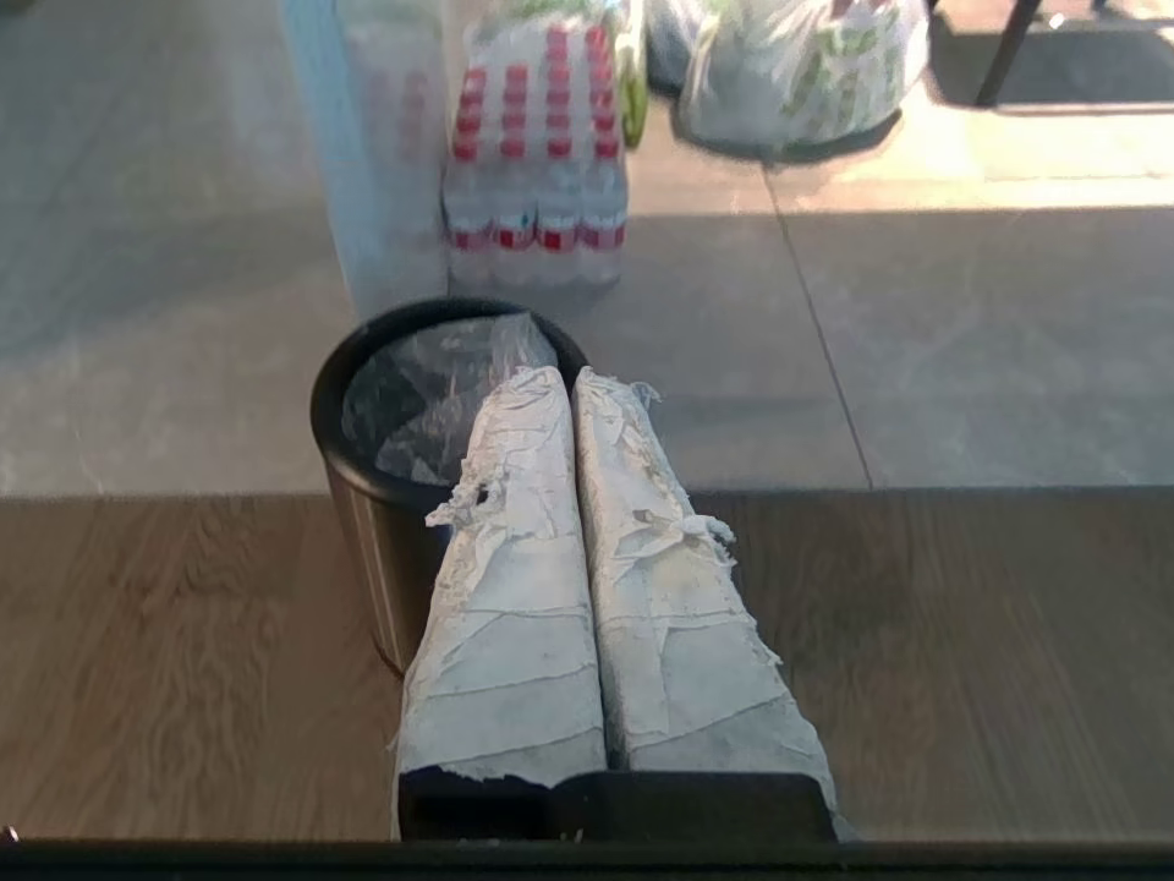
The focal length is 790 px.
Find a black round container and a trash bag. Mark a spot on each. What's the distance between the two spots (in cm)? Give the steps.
Black round container: pixel (383, 503), depth: about 52.5 cm
Trash bag: pixel (807, 65), depth: about 124.7 cm
Difference in the image plane: about 85.8 cm
Depth difference = 124.7 - 52.5 = 72.2 cm
Total distance = sqrt(difference in the image plane^2 + depth difference^2) = sqrt(85.8^2 + 72.2^2) = 112.1 cm
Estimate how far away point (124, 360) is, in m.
1.107
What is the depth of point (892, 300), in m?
1.120
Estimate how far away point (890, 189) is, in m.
1.300
